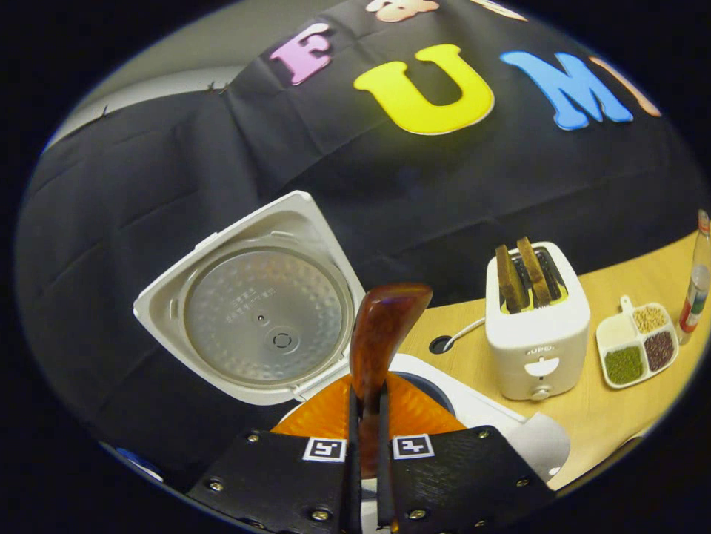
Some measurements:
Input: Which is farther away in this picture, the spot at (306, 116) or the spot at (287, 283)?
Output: spot at (306, 116)
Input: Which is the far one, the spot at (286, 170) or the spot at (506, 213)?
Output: spot at (286, 170)
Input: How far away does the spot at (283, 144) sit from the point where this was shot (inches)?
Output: 27.9
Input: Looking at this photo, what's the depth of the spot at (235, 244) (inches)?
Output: 8.0
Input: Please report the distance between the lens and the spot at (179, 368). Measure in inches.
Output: 24.2
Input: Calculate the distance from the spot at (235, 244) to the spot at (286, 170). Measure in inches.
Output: 26.9
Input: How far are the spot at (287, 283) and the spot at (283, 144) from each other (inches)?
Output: 28.4
